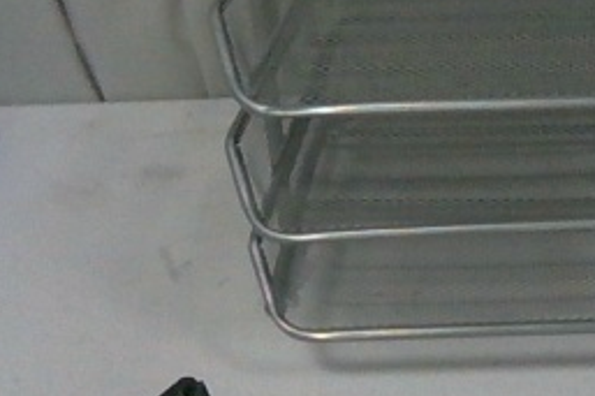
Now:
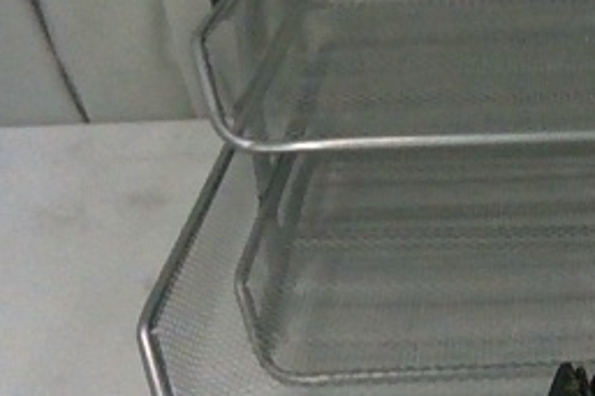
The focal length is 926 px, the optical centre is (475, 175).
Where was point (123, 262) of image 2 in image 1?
[140, 231]
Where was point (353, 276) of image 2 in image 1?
[361, 245]
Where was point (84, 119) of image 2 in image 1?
[100, 97]
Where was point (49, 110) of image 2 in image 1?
[67, 88]
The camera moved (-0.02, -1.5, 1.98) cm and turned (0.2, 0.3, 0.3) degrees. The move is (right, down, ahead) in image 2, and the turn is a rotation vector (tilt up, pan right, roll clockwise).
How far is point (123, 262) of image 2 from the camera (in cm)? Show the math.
Same point in image 1: (140, 231)
Lens distortion: small
Without the rotation = (140, 231) rotated by (-0.2, -0.3, -0.3) degrees = (135, 236)
Parallax in y = 236 − 262 = -26 px
Pixels from centre = 236 − 175 = 61 px
Depth = (focal length × move down − pixels from centre × move ahead) / parallax = (926 × (-1.5) − 61 × 1.98) / (-26) = (-1389 − 120.78) / (-26) = -1509.78 / (-26) = 58.1 cm
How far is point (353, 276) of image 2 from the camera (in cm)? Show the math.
Same point in image 1: (361, 245)
Lens distortion: small
Without the rotation = (361, 245) rotated by (-0.2, -0.3, -0.3) degrees = (356, 249)
Parallax in y = 249 − 276 = -27 px
Pixels from centre = 249 − 175 = 74 px
Depth = (focal length × move down − pixels from centre × move ahead) / parallax = (926 × (-1.5) − 74 × 1.98) / (-27) = (-1389 − 146.52) / (-27) = -1535.52 / (-27) = 56.9 cm
